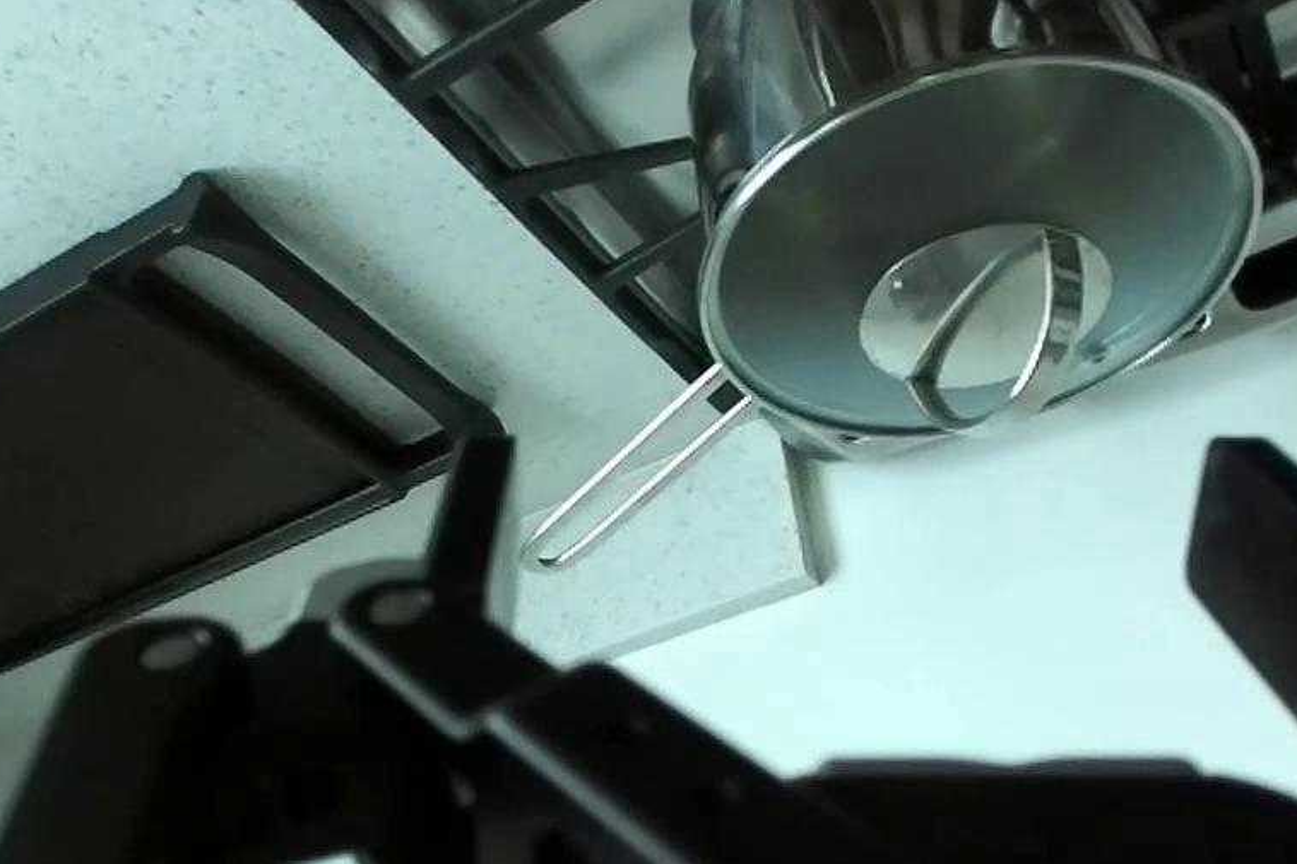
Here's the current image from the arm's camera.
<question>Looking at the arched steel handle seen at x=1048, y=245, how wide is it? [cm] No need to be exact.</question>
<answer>I'd estimate 4 cm.</answer>
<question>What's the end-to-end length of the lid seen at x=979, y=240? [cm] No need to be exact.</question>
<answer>17 cm end to end.</answer>
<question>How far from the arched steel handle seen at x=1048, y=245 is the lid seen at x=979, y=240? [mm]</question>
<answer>Looks like 19 mm.</answer>
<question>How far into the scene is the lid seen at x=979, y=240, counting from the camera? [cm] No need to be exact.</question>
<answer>Maybe 37 cm.</answer>
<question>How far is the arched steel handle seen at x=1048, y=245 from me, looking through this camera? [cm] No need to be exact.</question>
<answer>The depth is 37 cm.</answer>
